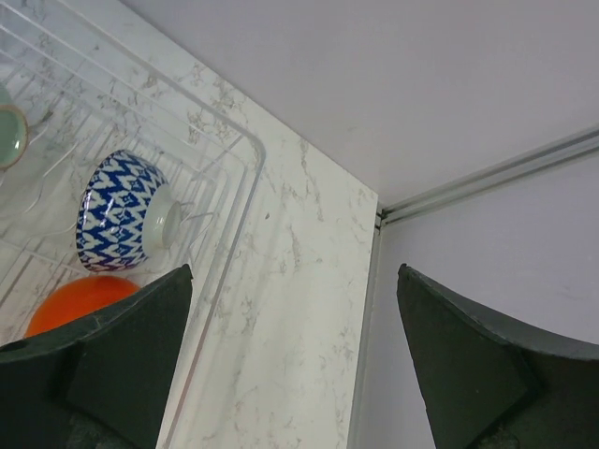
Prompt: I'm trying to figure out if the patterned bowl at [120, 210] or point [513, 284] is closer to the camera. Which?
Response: patterned bowl at [120, 210]

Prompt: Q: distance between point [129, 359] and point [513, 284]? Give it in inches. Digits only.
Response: 21.1

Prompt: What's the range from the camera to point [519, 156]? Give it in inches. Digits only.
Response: 22.3

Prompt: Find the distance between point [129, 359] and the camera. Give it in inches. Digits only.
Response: 3.8

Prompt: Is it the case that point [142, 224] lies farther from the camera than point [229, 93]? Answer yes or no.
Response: No

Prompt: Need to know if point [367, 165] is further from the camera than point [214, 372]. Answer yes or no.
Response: Yes

